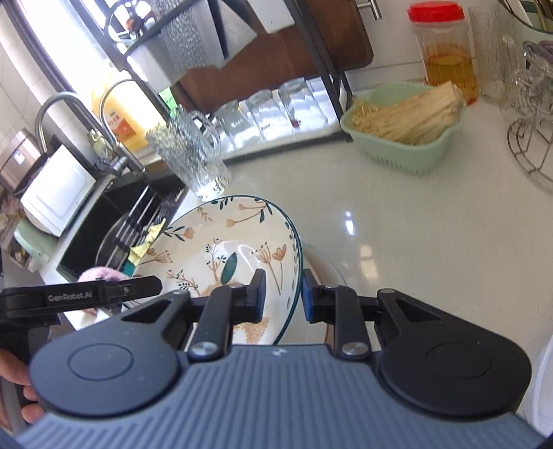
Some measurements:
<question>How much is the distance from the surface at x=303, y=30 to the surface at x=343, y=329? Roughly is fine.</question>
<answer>0.31 m</answer>
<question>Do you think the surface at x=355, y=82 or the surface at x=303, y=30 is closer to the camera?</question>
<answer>the surface at x=303, y=30</answer>
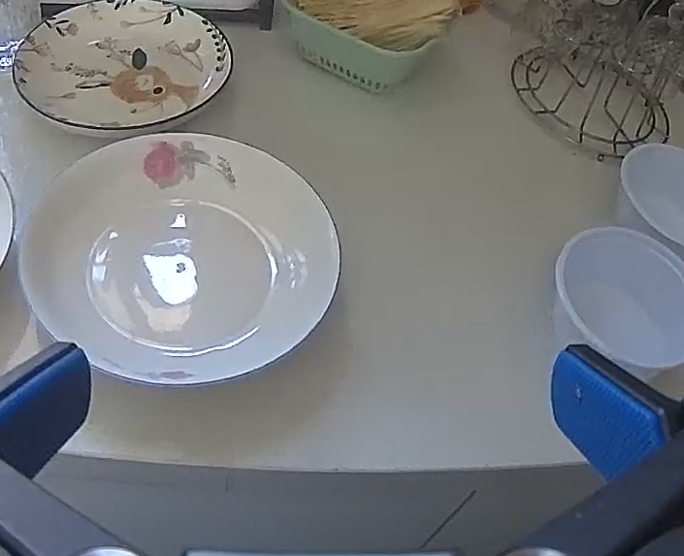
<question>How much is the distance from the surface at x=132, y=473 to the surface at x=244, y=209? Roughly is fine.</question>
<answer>0.20 m</answer>
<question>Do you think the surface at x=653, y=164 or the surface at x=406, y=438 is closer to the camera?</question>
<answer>the surface at x=406, y=438</answer>
